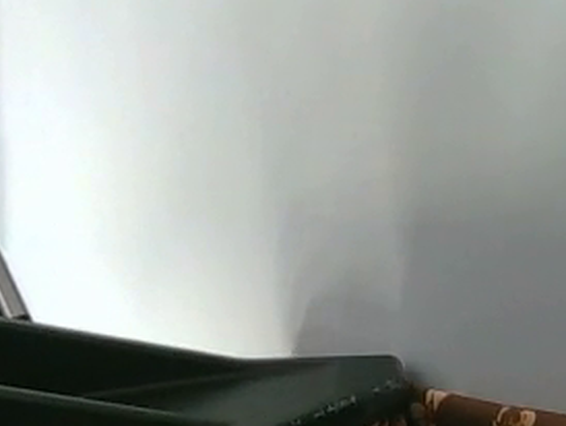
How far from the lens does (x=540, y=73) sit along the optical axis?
105mm

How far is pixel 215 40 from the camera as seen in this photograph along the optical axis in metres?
0.18

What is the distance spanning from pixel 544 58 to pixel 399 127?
3.4 centimetres

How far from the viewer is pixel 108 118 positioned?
259mm

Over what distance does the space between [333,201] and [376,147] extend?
0.066 ft

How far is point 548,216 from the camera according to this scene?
109 millimetres

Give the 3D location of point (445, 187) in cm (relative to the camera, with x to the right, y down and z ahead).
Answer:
(2.7, -0.4, 12.7)

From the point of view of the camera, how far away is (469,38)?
11.6 centimetres

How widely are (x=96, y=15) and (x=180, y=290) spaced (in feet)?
0.27

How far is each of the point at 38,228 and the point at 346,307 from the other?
0.794ft

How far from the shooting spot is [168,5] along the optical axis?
203 millimetres

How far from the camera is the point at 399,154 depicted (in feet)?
0.45

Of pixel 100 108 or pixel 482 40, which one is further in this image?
pixel 100 108

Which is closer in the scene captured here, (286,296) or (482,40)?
(482,40)

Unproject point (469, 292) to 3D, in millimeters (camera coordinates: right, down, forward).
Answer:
(31, 13, 127)

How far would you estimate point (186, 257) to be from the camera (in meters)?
0.23

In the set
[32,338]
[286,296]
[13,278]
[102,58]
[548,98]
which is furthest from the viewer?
[13,278]

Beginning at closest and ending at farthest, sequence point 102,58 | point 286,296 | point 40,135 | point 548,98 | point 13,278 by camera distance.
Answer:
point 548,98 < point 286,296 < point 102,58 < point 40,135 < point 13,278

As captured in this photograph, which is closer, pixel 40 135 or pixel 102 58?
pixel 102 58

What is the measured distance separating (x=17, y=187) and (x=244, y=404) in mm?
280

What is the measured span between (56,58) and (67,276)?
3.96 inches

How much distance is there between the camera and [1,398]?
0.12 metres

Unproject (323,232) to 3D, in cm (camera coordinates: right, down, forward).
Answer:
(0.9, 0.4, 16.3)
